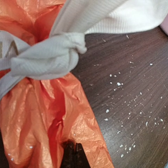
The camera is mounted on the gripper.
How far must the arm move sideways so the gripper is aligned with the cream ribbon at (45, 57) (centimeters)?
=> left 1.3cm
